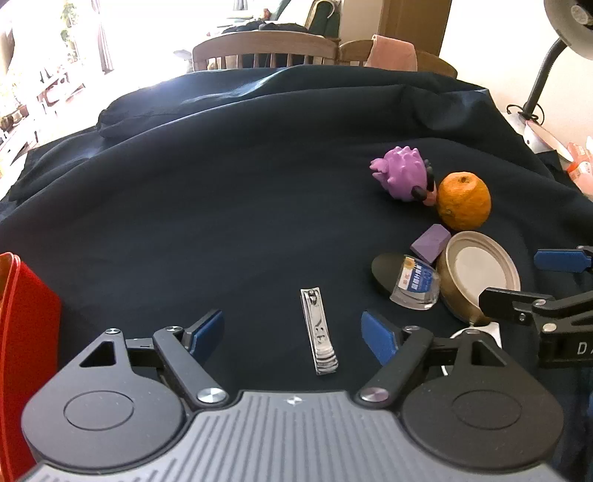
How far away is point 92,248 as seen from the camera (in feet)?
0.637

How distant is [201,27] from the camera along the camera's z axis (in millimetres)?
2789

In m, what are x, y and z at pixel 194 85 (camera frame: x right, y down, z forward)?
(-0.129, -0.213, 0.303)

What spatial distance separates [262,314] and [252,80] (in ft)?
0.975

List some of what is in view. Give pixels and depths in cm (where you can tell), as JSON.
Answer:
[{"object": "cloth", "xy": [222, 185], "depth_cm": 23.4}, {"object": "red container", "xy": [22, 334]}, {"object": "lamp stem", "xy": [537, 85]}, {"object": "metal nail clipper", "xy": [318, 330], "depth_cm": 16.6}]

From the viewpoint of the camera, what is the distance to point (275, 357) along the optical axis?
15.9 cm

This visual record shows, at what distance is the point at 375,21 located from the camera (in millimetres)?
1419

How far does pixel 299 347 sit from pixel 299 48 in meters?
0.868

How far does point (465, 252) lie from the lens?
7.44 inches

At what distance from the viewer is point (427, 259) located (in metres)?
0.197

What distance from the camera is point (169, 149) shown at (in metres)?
0.222

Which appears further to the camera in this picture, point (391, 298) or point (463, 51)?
point (463, 51)

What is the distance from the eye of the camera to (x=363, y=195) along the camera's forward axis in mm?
244

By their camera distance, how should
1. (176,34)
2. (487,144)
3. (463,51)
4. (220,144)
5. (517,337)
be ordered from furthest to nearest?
(176,34) > (463,51) > (487,144) > (220,144) > (517,337)

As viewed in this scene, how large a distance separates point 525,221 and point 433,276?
0.179 m

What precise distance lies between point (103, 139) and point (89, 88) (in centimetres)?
405.3

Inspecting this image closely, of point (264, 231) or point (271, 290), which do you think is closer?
point (271, 290)

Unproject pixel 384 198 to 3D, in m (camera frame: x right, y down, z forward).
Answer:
(0.084, -0.046, 0.245)
